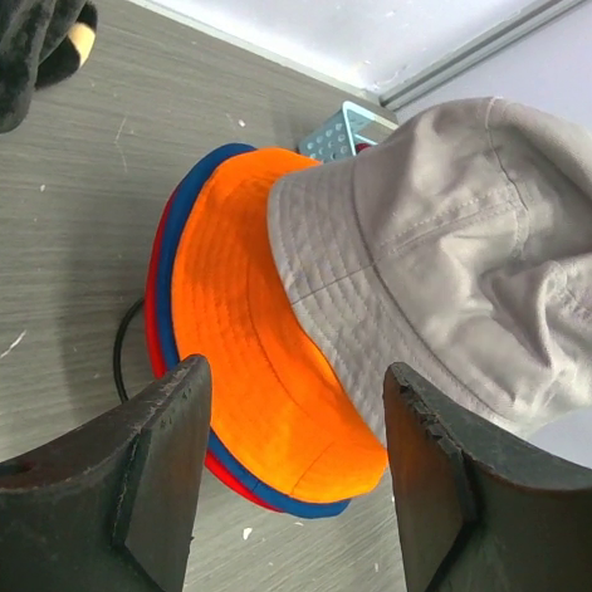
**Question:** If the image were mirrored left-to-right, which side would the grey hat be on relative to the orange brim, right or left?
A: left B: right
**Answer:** A: left

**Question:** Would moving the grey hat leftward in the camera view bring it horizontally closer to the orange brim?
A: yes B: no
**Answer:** A: yes

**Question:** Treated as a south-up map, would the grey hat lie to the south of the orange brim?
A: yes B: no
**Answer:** A: yes

